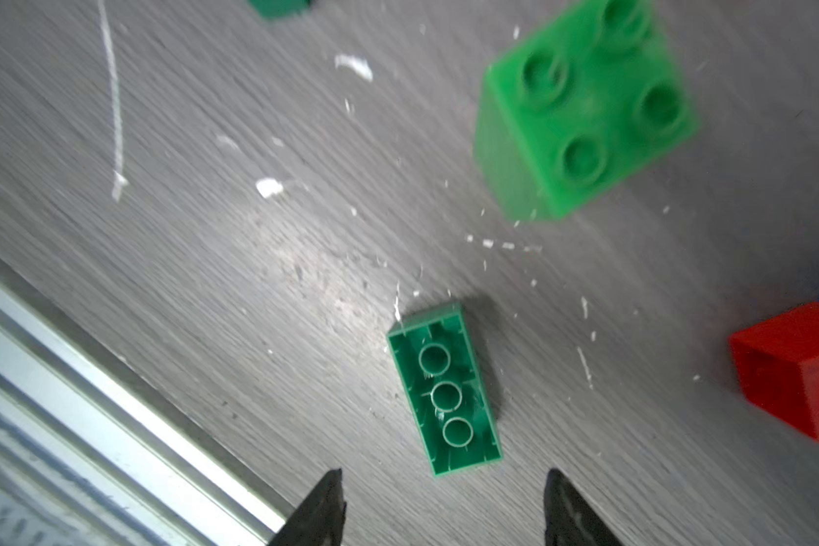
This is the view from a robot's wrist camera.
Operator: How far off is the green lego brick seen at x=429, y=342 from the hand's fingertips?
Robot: 53 millimetres
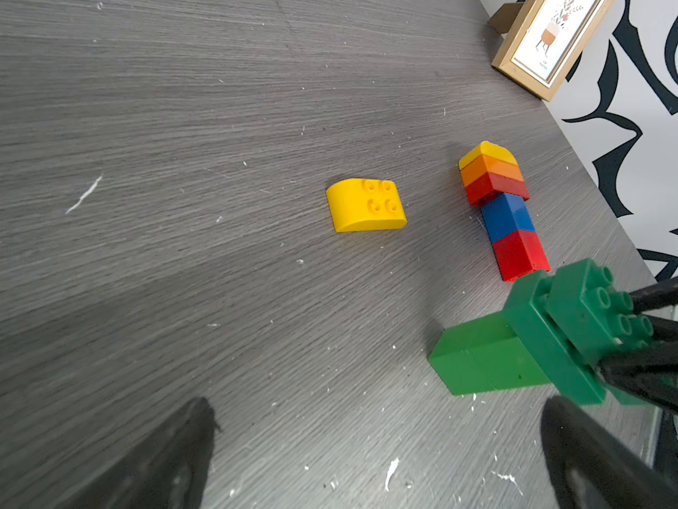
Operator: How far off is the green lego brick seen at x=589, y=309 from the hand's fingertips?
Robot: 118 millimetres
